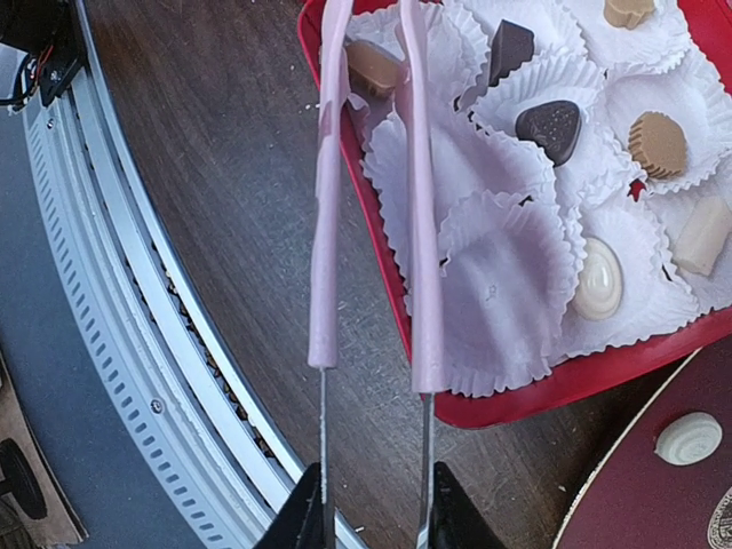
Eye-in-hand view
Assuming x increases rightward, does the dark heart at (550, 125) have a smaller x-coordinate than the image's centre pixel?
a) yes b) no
b) no
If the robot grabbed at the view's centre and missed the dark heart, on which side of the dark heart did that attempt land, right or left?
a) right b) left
b) left
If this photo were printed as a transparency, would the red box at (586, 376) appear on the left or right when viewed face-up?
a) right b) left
a) right
